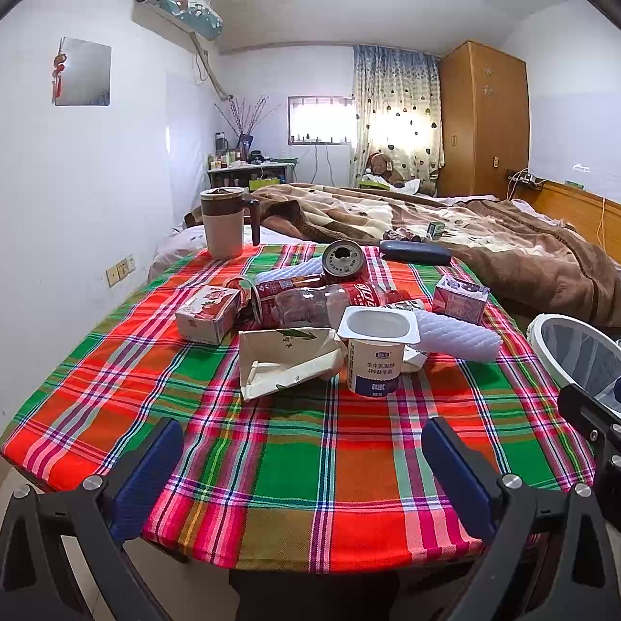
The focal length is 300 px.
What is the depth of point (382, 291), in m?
0.299
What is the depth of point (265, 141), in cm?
234.8
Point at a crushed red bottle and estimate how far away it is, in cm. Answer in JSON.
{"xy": [323, 304], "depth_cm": 27.3}
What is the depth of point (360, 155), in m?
2.303
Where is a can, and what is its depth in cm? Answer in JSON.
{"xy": [344, 261], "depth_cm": 31.5}
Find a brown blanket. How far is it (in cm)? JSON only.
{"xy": [476, 239], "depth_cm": 95.7}
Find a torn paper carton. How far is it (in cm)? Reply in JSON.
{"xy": [287, 361], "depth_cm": 25.5}
